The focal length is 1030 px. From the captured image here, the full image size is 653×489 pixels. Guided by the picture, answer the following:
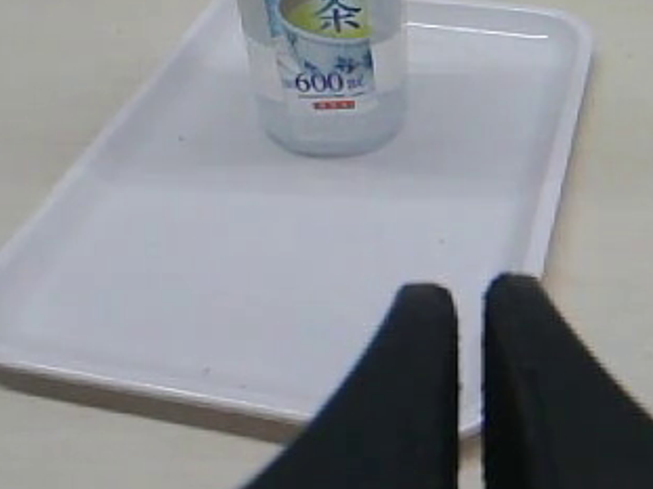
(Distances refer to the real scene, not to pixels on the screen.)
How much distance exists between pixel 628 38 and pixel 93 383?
0.310 metres

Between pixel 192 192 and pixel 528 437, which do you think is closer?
pixel 528 437

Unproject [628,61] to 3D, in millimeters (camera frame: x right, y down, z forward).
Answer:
(148, -89, 491)

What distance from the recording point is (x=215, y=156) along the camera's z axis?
0.458m

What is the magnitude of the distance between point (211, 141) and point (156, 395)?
0.476 feet

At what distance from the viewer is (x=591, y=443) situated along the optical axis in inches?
3.13

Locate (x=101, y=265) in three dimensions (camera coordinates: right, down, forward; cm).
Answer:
(-8.5, 0.7, 41.2)

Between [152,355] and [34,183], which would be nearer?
[152,355]

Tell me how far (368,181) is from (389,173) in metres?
0.011

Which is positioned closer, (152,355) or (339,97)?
(152,355)

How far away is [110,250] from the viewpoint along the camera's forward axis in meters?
0.418

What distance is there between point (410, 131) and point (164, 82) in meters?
0.121

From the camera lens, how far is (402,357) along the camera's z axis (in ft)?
0.316

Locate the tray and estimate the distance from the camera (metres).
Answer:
[139,261], 0.413 metres

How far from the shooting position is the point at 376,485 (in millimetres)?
75

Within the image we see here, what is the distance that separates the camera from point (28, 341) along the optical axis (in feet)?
1.266

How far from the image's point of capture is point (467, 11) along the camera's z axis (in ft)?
1.705

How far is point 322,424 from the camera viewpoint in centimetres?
8.6
